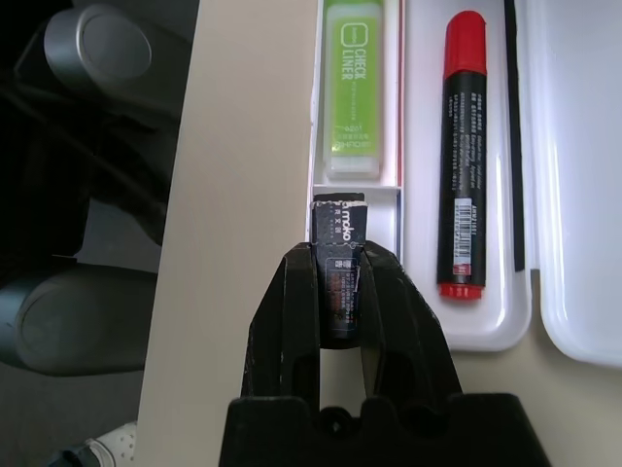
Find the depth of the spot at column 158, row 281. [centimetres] 17.2 cm.
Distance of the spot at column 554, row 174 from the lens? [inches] 5.7 in.
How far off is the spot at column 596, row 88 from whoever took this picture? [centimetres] 13.3 cm.
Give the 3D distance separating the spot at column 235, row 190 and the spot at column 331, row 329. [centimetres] 8.6 cm.
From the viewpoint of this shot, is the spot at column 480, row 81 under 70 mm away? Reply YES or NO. NO.
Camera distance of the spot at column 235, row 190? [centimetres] 17.4 cm.
